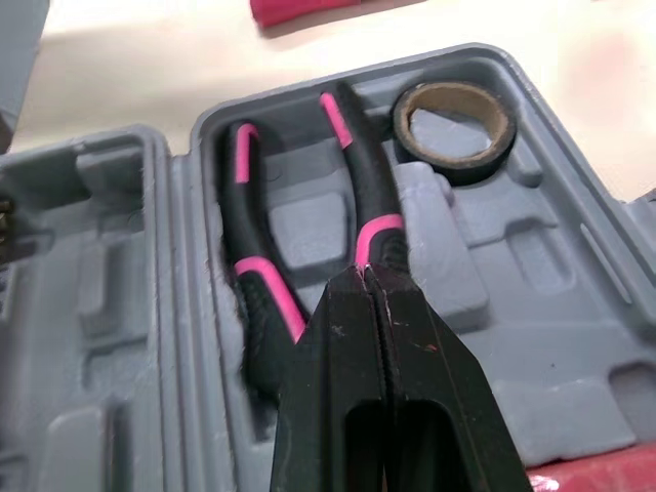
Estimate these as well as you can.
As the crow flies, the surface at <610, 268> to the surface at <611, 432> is four centimetres.
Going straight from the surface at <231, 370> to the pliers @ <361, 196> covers six centimetres.
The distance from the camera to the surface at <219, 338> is eleven centimetres.
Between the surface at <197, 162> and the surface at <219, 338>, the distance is six centimetres.
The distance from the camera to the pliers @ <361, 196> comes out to twelve centimetres.
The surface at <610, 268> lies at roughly eleven centimetres from the camera.
